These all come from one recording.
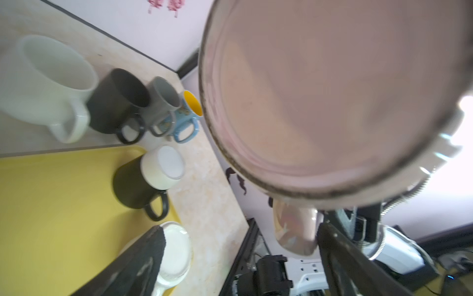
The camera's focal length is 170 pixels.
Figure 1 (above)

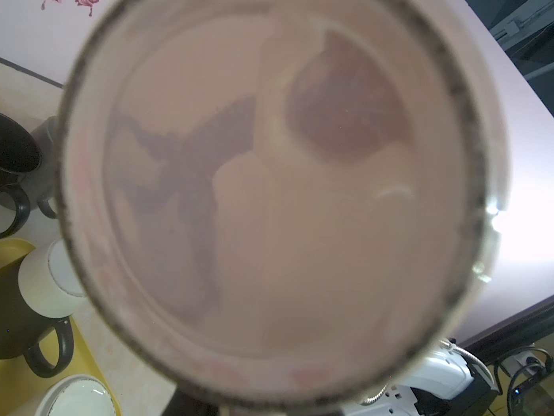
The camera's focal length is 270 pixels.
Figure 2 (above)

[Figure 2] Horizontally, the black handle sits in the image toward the left.
